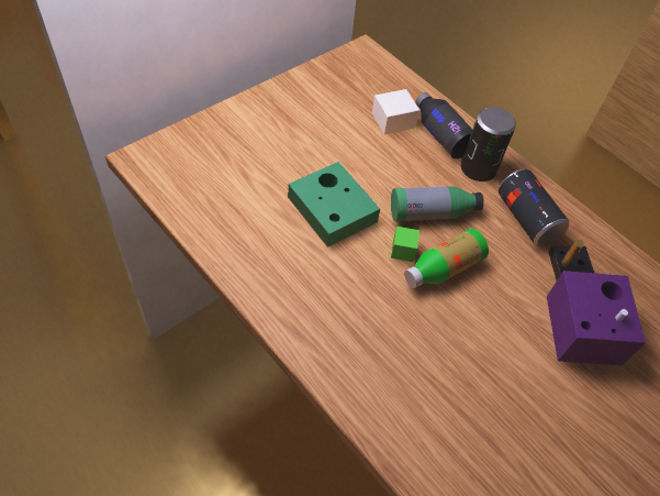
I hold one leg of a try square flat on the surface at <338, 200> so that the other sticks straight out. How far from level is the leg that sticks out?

90°

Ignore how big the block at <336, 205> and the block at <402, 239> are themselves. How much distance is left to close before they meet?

0.043 m

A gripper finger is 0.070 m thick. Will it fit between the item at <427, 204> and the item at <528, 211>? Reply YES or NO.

NO

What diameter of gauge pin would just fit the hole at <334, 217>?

0.017 m

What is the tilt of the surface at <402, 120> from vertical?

0°

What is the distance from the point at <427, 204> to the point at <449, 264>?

0.120 m

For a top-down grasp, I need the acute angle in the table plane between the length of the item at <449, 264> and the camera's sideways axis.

33°

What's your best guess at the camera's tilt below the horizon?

54°

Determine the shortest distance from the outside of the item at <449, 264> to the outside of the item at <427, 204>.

0.036 m

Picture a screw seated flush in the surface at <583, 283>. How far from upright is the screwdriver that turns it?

0°

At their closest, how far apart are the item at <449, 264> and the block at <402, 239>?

0.009 m

